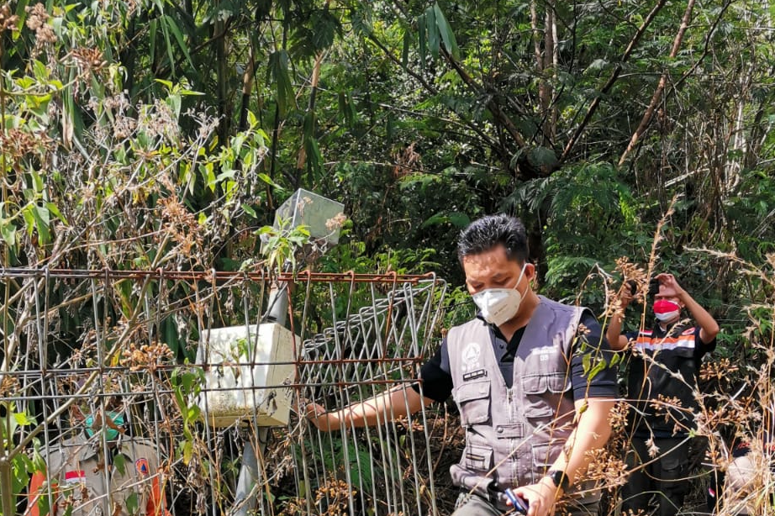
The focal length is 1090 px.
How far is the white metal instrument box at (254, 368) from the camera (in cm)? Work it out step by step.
Edge pixels: (262, 322), (262, 425)
True size: about 21.7 cm
Apparent size = 425 - 322 = 103 px
Depth = focal length * true size / apparent size = 1090 * 21.7 / 103 = 229.6 cm
